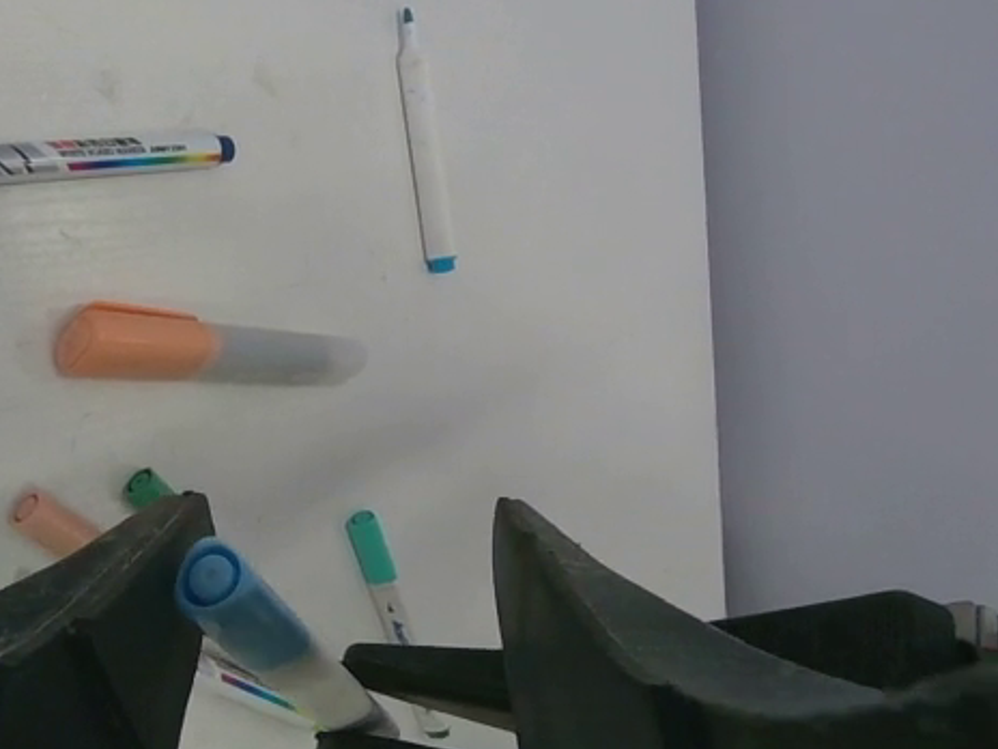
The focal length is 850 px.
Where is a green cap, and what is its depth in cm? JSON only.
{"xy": [362, 528], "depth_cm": 34.4}
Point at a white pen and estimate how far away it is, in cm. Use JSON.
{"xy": [416, 89], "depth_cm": 35.9}
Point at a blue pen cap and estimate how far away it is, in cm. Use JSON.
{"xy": [224, 595], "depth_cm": 12.0}
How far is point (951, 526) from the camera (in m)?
0.635
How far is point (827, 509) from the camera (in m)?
0.693
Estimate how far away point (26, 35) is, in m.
0.232
